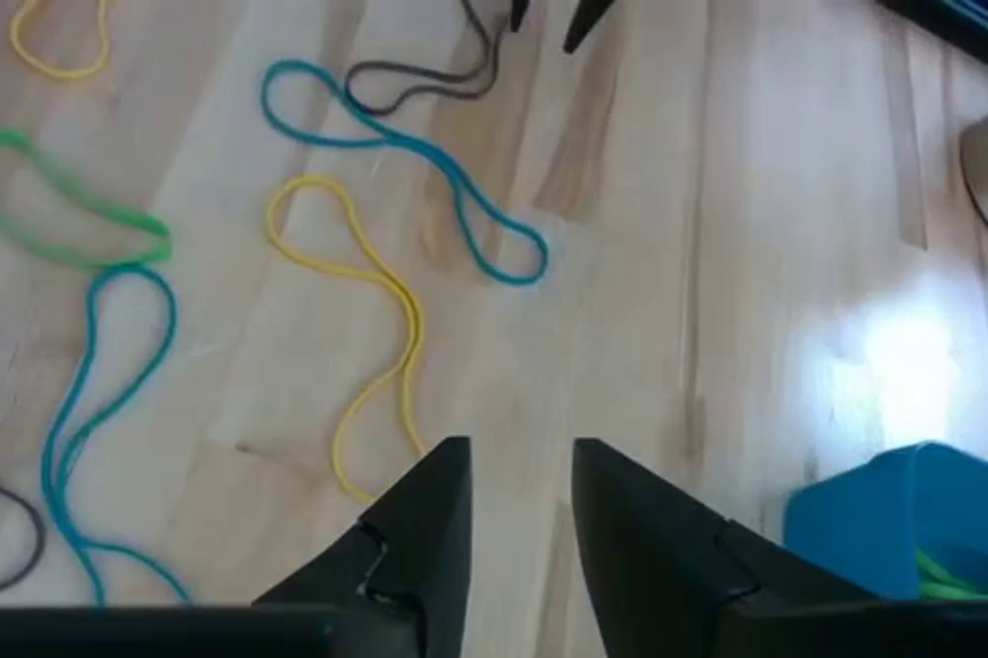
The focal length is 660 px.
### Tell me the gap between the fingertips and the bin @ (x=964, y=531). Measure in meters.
The fingertips are 0.302 m from the bin @ (x=964, y=531).

